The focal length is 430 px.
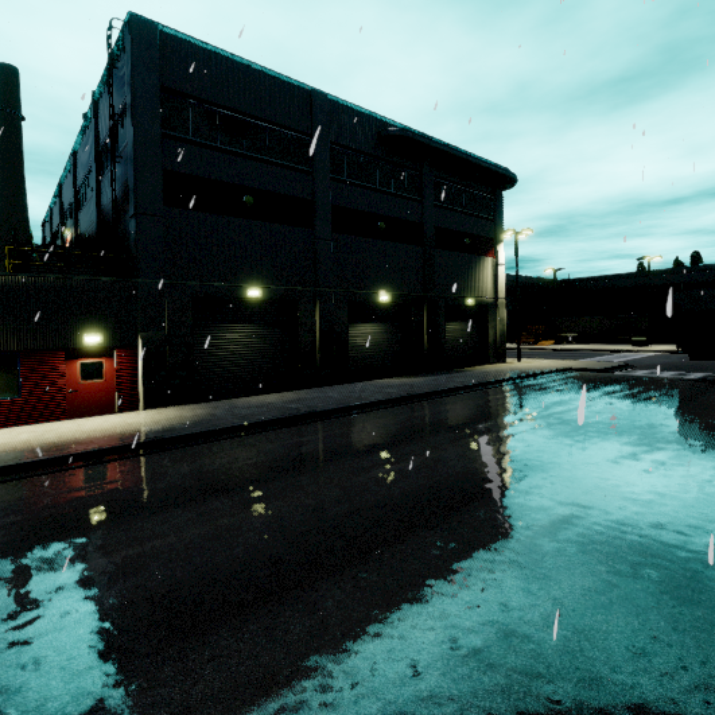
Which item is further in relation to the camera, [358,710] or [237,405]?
[237,405]

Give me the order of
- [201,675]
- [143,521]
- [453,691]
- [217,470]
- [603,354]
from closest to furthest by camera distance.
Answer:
[453,691], [201,675], [143,521], [217,470], [603,354]

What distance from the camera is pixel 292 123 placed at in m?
20.4

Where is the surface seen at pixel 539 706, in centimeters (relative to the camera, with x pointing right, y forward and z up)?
(151, 366, -285)

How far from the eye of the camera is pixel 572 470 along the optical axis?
914cm

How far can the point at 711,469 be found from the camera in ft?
29.0

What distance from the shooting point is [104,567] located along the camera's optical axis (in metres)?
6.22

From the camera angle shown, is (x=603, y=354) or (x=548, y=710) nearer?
(x=548, y=710)

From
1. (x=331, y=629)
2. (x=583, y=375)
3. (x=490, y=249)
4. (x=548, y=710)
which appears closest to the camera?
(x=548, y=710)

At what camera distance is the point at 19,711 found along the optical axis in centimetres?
398

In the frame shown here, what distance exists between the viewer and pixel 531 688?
3836 millimetres

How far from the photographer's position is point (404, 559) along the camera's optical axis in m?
6.00

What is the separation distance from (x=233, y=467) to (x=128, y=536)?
330 centimetres

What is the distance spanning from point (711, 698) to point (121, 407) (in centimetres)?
1747

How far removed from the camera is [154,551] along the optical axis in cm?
659

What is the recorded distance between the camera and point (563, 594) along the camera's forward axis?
5.07 meters

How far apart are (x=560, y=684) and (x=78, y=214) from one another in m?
33.9

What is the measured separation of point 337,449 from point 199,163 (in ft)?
44.8

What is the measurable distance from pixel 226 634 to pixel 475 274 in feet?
93.4

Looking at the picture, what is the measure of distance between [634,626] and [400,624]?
2.41 meters

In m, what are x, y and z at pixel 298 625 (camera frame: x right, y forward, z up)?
(-0.61, 4.82, -2.83)

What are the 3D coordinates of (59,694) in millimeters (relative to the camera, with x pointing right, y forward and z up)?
(-2598, 4132, -2936)

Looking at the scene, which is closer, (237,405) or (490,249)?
(237,405)
